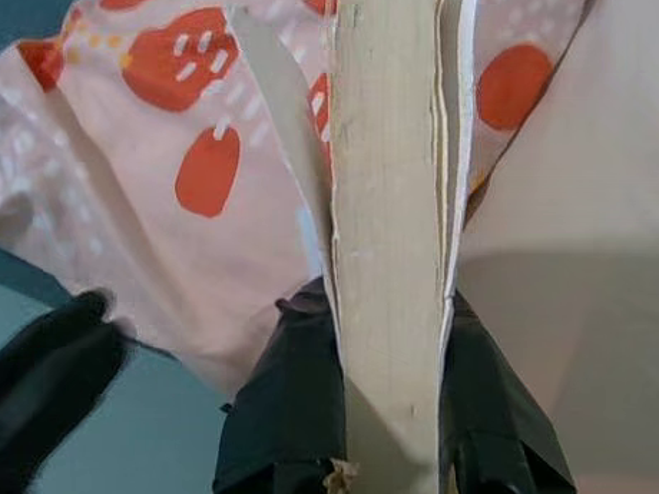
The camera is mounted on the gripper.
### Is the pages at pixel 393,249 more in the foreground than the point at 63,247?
Yes

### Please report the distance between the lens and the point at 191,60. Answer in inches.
Approx. 14.5 inches

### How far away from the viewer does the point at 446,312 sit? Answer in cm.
Approx. 7.8 centimeters

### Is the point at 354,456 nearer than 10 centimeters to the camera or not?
Yes

